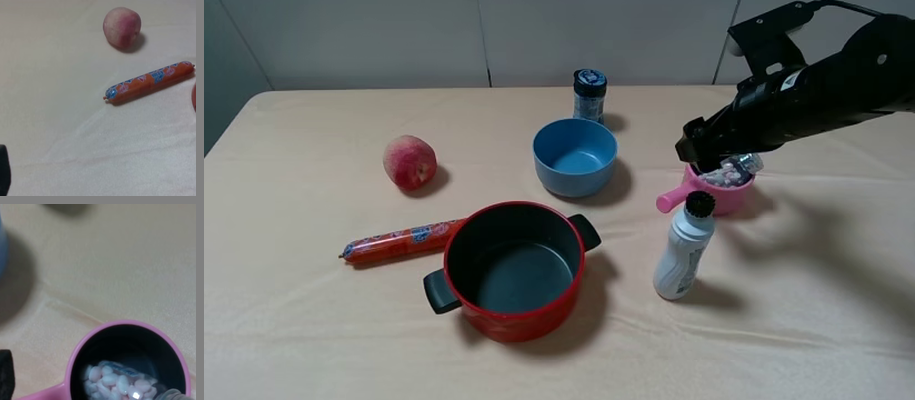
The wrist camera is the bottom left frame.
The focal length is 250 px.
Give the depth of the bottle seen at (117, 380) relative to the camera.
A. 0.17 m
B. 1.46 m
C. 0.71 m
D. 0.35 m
A.
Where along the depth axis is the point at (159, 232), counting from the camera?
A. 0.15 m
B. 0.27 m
B.
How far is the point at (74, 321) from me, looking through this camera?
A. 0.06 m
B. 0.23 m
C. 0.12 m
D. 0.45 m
B.
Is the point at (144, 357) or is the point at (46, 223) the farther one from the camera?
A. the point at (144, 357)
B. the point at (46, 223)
B.
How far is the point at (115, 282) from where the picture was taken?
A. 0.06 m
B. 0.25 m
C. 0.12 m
B.
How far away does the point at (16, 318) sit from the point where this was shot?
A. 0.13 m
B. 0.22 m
B.
